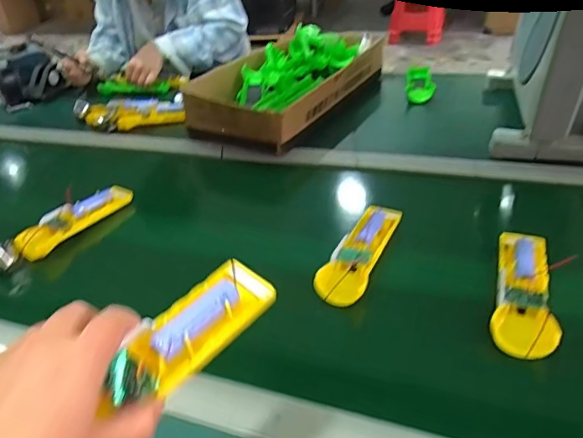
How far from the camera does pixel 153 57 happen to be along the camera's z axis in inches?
38.94

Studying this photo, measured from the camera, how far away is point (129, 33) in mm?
1153

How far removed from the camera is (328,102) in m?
0.823

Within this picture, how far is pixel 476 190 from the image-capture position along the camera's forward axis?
948 millimetres

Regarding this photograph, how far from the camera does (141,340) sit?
0.954 ft

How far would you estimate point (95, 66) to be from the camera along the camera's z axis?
1.010m

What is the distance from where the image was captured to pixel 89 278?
140.9 centimetres

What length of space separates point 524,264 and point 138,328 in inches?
15.34

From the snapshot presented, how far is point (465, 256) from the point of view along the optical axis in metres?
0.970

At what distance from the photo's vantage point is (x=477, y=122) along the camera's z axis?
2.888ft

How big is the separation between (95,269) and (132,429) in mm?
1283

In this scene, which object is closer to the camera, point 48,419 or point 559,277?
point 48,419

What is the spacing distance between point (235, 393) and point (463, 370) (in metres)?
0.677

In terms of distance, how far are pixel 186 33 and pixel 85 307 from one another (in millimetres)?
899

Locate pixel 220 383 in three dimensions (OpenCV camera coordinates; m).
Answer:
(-0.061, 0.140, 0.398)

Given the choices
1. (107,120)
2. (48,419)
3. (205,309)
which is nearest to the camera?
(48,419)

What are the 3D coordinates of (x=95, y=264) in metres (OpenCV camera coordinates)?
(-0.605, 0.140, 1.407)

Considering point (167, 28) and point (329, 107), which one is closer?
point (329, 107)

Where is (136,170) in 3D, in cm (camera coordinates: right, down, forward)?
(-47.4, -14.8, 140.9)

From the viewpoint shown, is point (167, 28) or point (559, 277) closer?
point (559, 277)

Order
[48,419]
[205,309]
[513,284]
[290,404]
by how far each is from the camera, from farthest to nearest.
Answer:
[513,284]
[290,404]
[205,309]
[48,419]

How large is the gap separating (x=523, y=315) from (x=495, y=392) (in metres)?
0.511

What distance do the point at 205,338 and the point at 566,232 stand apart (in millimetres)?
664
